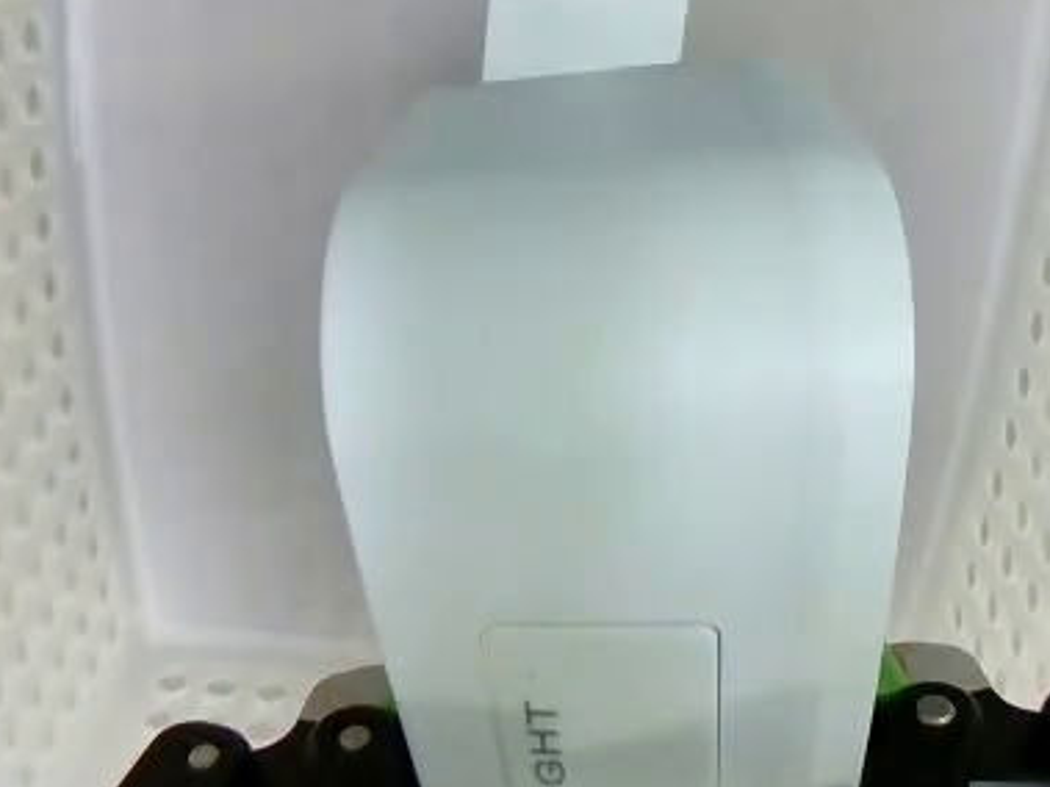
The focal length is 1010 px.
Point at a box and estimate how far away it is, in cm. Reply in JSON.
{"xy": [286, 31], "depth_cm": 17.3}
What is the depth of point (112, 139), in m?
0.178
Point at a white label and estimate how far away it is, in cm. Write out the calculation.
Location: (585, 26)
Opposite edges: (486, 21), (687, 1)
Span in the image = √((687 - 486)² + (21 - 1)²) = 202 px
Real span ≈ 3.6 cm
Depth = focal length × real span / span in the image = 1010 × 3.6 / 202 = 18.0 cm
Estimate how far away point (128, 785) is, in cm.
9.6
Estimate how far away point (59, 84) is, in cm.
16.9
